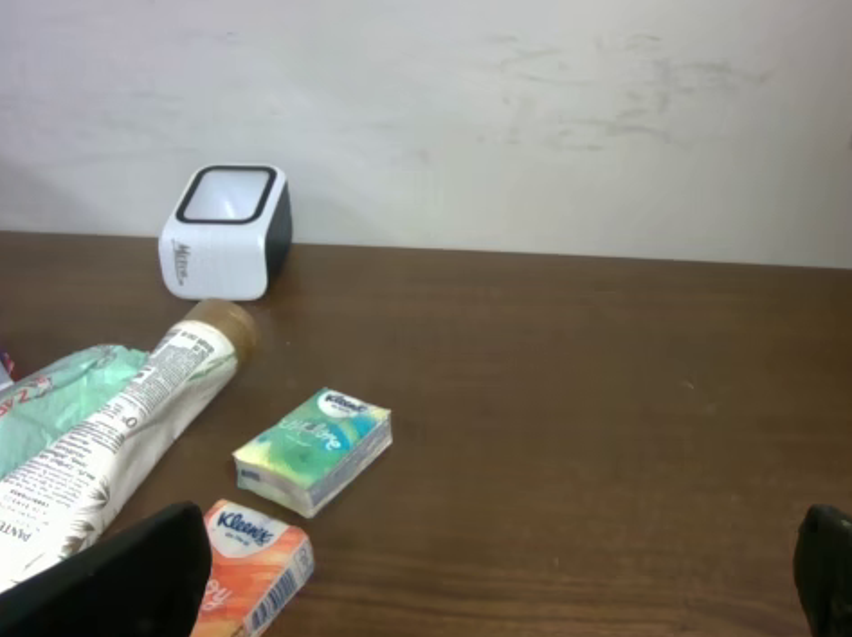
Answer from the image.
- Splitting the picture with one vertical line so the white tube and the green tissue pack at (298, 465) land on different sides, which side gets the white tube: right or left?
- left
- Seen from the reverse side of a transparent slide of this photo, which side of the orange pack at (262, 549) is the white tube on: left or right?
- right
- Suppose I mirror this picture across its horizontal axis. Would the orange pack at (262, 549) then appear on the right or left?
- left
